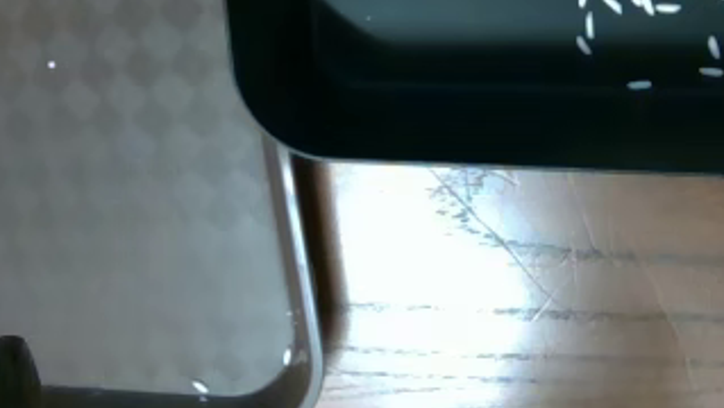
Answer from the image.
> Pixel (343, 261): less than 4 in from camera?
no
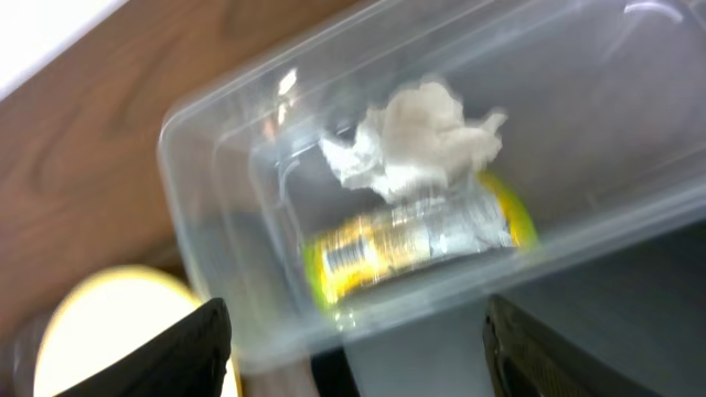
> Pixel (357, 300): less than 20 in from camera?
yes
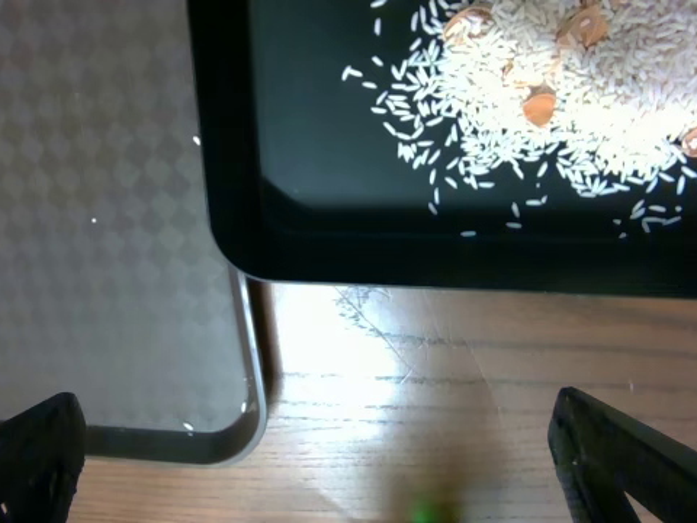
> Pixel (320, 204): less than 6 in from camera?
no
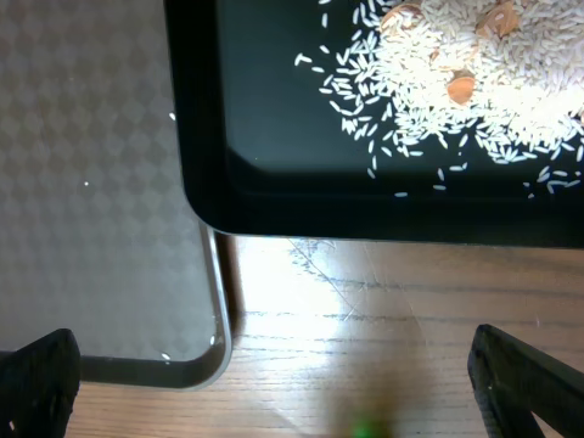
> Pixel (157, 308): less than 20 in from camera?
yes
